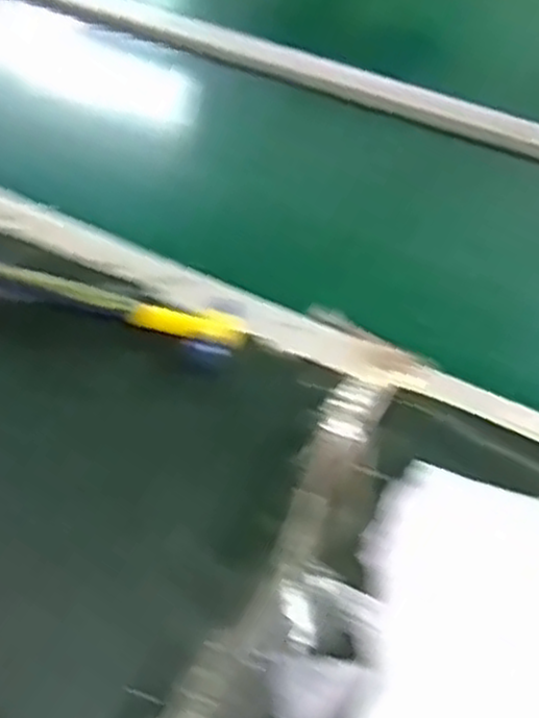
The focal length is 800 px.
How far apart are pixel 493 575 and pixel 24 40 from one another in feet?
6.01

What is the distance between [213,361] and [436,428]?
0.16 meters

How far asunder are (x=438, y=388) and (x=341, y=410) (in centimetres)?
7.1

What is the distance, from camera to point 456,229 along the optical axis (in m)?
1.21

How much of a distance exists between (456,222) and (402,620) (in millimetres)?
863

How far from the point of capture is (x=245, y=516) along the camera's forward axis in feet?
1.67

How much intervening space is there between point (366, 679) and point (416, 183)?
0.91 meters

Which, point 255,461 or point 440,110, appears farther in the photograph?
point 440,110

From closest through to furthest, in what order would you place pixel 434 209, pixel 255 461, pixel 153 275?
pixel 255 461, pixel 153 275, pixel 434 209

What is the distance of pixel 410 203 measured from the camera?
4.002 ft

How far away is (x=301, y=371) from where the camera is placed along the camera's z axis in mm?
583

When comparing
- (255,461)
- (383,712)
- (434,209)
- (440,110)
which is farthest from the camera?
(434,209)

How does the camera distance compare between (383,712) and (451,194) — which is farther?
(451,194)

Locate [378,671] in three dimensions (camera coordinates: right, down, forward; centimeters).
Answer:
(5.5, 16.2, 41.6)

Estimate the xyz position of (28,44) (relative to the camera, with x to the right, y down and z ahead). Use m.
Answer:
(-0.586, -0.760, 1.896)

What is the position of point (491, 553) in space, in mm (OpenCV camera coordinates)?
(121, 109, 458)

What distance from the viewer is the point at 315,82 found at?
110.6 centimetres

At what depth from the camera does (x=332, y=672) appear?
0.42 metres

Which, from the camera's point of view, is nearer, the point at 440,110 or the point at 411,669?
the point at 411,669

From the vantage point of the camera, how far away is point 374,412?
564 millimetres

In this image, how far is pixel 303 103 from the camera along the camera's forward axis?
150.5 cm

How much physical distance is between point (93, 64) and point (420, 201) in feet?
3.58

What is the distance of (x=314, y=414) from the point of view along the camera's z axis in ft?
1.84
